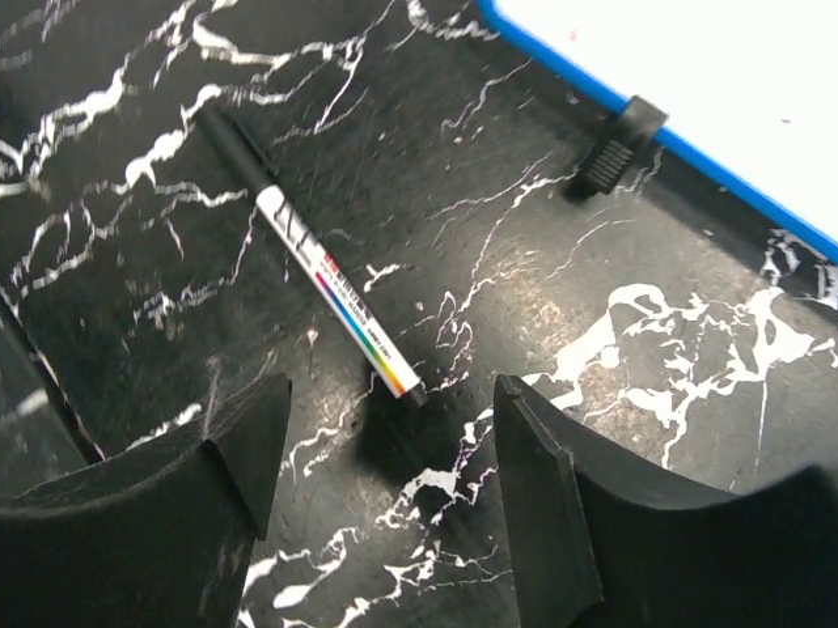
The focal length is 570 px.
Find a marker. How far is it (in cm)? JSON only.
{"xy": [233, 144], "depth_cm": 22.1}
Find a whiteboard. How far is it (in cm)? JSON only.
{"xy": [811, 90], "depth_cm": 15.9}
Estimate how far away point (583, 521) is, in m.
0.070
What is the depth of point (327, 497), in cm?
21.6
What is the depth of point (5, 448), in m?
0.228
